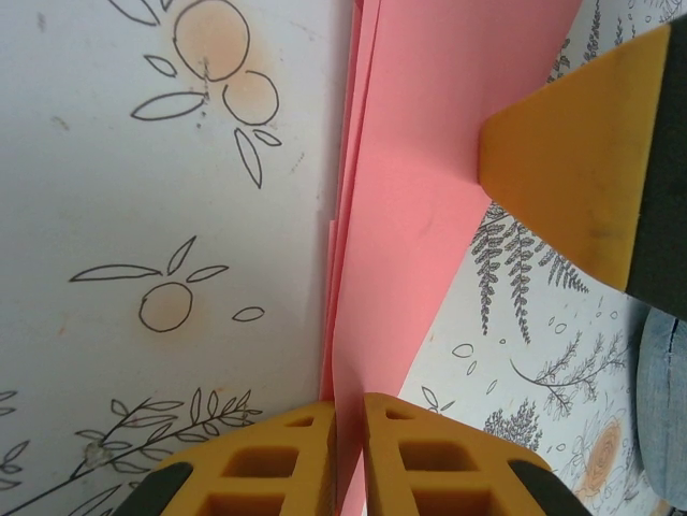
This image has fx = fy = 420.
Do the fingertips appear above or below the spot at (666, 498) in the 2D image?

above

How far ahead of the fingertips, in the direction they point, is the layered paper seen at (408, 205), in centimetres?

approx. 2 centimetres

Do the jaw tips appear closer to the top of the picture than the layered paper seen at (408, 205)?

no

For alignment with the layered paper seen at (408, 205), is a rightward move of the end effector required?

yes

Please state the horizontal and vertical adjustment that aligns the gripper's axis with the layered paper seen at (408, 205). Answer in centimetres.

right by 1 centimetre, then up by 4 centimetres

